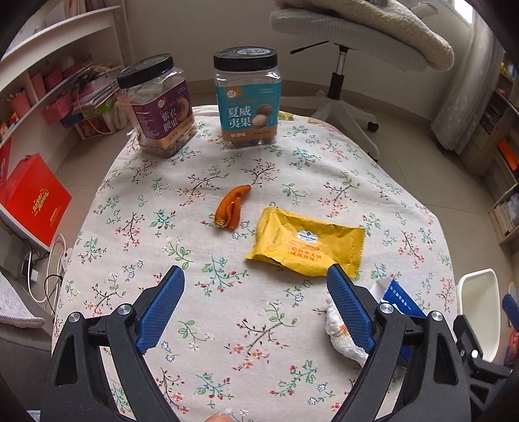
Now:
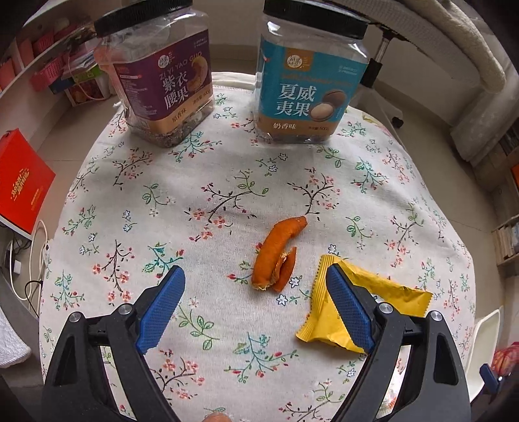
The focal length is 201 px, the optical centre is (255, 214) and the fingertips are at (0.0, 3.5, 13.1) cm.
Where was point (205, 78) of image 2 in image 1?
[188, 111]
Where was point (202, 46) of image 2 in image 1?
[183, 91]
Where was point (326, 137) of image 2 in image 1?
[272, 139]
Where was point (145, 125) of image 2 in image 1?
[152, 143]
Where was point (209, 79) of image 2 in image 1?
[191, 112]
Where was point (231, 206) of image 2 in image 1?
[205, 185]
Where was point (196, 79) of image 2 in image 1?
[182, 112]
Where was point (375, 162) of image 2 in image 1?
[312, 149]
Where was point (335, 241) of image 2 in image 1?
[274, 199]
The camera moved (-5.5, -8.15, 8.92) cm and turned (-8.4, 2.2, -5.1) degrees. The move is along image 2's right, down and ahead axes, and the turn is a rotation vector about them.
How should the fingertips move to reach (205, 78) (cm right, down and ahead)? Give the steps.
Match in image 1: (188, 111)
Lens distortion: too large to triangulate
Estimated depth ~ 17.6 cm
Right of the camera ~ -5.4 cm
Down from the camera ~ -14.9 cm
Offset = (right, down, depth) - fingertips = (-5.4, -14.9, 17.6) - (0.0, 3.5, 13.1) = (-5.4, -18.4, 4.5) cm
Between the fingers? no
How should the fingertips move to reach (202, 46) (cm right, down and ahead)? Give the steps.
Match in image 1: (183, 91)
Lens distortion: too large to triangulate
Estimated depth ~ 13.6 cm
Right of the camera ~ -5.1 cm
Down from the camera ~ -16.2 cm
Offset = (right, down, depth) - fingertips = (-5.1, -16.2, 13.6) - (0.0, 3.5, 13.1) = (-5.1, -19.7, 0.5) cm
Between the fingers? no
